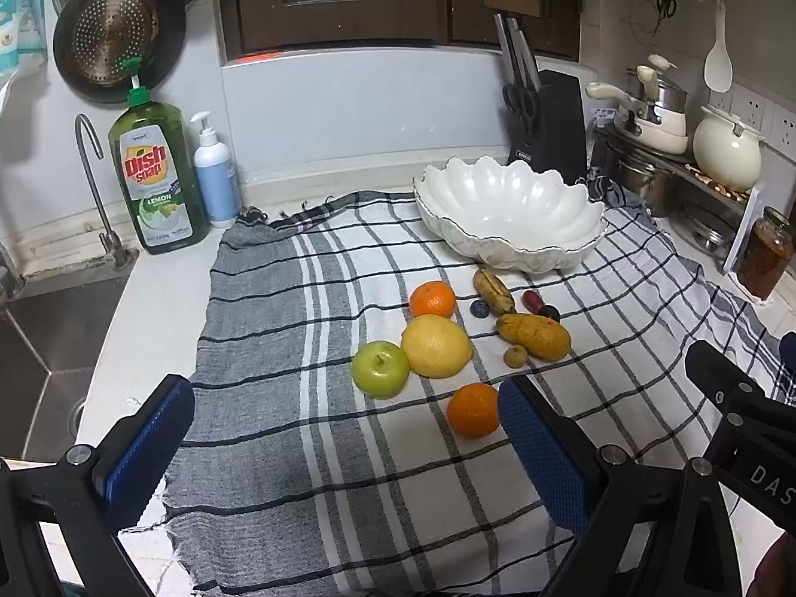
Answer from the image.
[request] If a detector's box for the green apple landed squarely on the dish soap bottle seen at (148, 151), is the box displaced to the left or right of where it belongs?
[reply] Left.
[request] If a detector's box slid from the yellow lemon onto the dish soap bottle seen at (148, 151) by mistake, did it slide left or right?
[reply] Left.
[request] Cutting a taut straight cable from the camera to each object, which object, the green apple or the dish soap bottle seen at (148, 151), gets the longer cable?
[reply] The dish soap bottle.
